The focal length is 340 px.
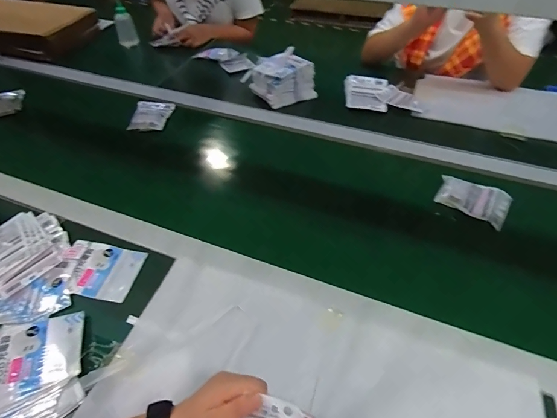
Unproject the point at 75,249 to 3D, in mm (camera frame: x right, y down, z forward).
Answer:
(-357, 72, 580)

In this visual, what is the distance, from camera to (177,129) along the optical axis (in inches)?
34.04

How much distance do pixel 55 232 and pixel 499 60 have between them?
1126mm

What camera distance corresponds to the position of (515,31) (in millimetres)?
969

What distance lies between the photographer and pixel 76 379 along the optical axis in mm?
439

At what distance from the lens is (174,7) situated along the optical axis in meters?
1.209

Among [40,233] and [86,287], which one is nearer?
[86,287]

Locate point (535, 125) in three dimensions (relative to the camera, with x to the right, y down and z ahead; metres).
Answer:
(0.628, -0.205, 0.855)

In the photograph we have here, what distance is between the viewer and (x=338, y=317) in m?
0.513

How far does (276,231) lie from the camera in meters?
0.799

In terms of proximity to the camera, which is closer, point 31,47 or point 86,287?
point 86,287

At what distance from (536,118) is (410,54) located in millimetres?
420

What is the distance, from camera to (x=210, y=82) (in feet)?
3.672

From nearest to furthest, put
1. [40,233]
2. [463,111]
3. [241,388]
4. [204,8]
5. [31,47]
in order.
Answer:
[241,388], [40,233], [463,111], [31,47], [204,8]

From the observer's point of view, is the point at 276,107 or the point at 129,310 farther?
the point at 276,107

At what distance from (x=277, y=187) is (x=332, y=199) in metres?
0.132

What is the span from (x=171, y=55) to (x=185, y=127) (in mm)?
508

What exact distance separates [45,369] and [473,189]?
791 mm

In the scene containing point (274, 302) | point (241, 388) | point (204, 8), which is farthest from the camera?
point (204, 8)

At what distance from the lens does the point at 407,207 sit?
2.584ft

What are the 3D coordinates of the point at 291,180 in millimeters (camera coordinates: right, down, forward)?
(29, -64, 782)

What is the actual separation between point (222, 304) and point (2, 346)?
30.7cm

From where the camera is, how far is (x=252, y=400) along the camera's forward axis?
0.352 meters
